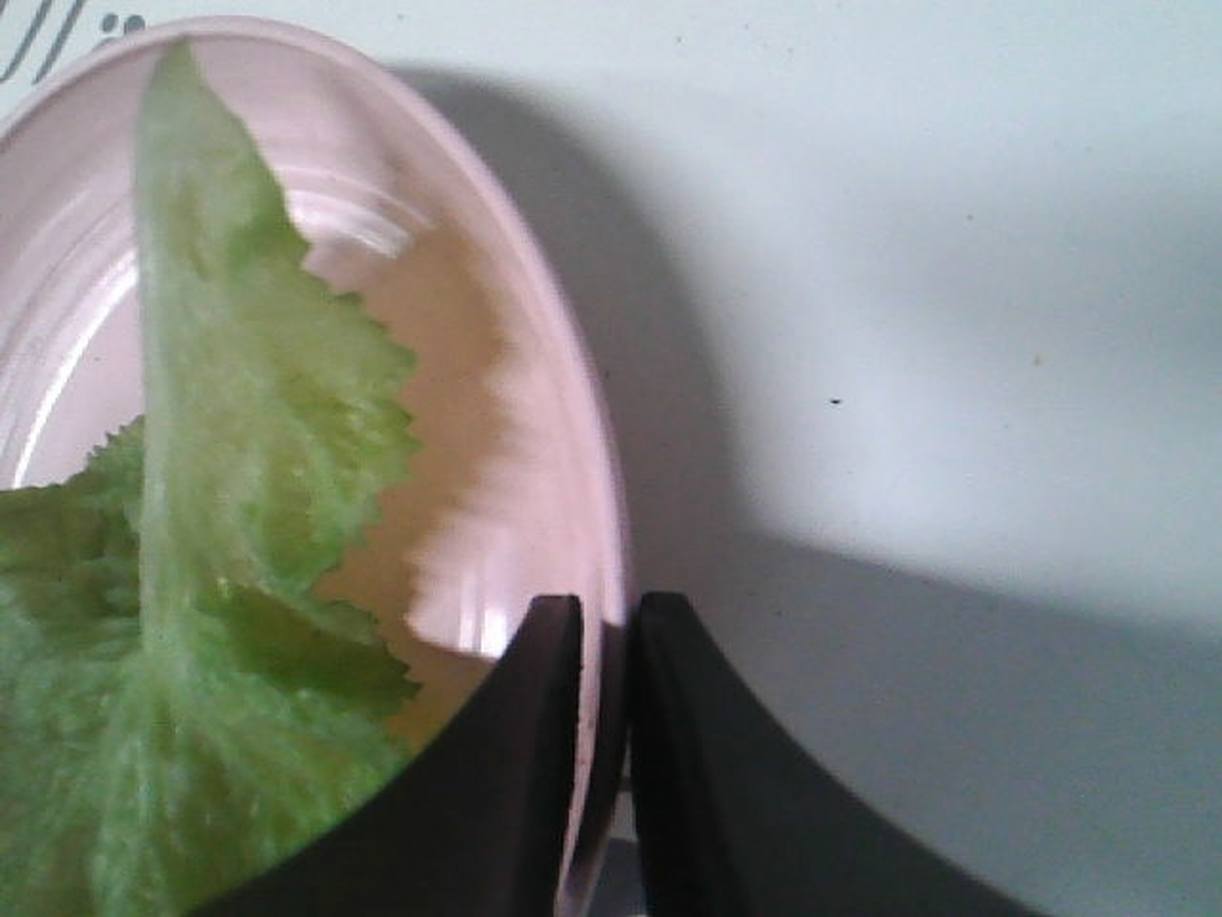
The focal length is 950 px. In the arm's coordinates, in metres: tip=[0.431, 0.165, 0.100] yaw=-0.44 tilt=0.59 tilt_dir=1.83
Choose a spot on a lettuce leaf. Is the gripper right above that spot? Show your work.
Lettuce leaf: pixel (197, 707)
Where the gripper would land: (610, 664)
Offset right in the picture ≈ -0.066 m
Offset up in the picture ≈ -0.011 m
Picture right, in the arm's axes = (cos(yaw), sin(yaw)) = (cos(-0.44), sin(-0.44)) = (0.905, -0.426)
Picture up, in the arm's axes = (-sin(yaw), cos(yaw)) = (0.426, 0.905)
Move = offset right × picture right + offset up × picture up = -0.066 × (0.905, -0.426) + (-0.011) × (0.426, 0.905) = (-0.064, 0.018) m
Goal = tip + move = (0.431, 0.165) + (-0.064, 0.018) = (0.367, 0.183) m
Length of the move = √((-0.064)² + 0.018²) = 0.066 m
Lined up (within 0.02 m)? 0.066 ≥ 0.02, so no
